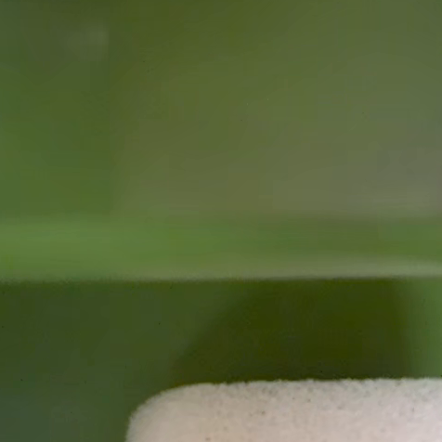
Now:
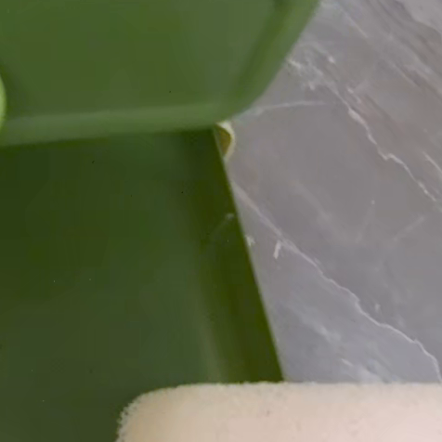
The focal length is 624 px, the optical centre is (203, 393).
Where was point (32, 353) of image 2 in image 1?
out of view
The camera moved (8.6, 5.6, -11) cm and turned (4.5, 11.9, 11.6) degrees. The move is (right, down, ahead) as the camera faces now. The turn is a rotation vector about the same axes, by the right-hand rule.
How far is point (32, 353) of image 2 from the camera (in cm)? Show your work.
Match in image 1: out of view, so can't triangulate
Depth by eye ~ 25.2 cm
